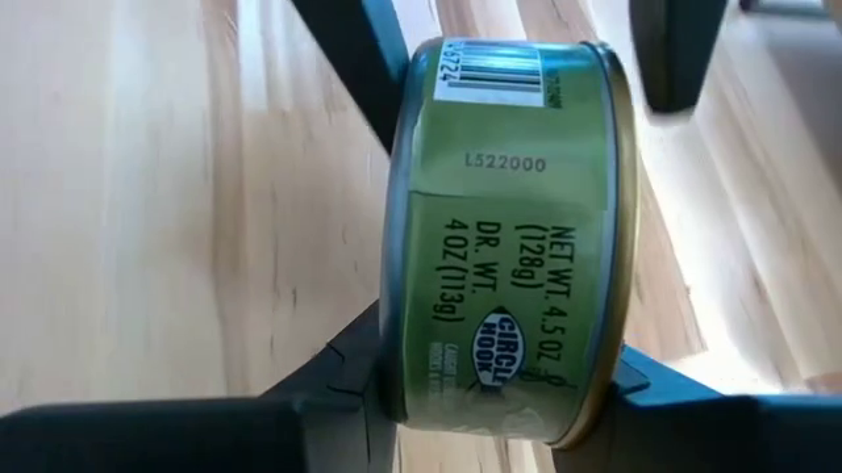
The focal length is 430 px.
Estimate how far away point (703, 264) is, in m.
0.193
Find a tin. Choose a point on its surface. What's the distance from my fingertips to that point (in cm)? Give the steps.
Where the fingertips would meet: pixel (471, 311), depth ≈ 10.9 cm
Tin: pixel (507, 237), depth ≈ 6.0 cm
Ahead = object depth - fingertip depth = 6.0 - 10.9 = -4.9 cm
Right of the fingertips ≈ 0.0 cm
Down from the fingertips ≈ -1.9 cm
Total distance = √(ahead² + right² + down²) = √((-4.9)² + 0.0² + (-1.9)²) = 5.3 cm
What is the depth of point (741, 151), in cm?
22.5
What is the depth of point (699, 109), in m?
0.228
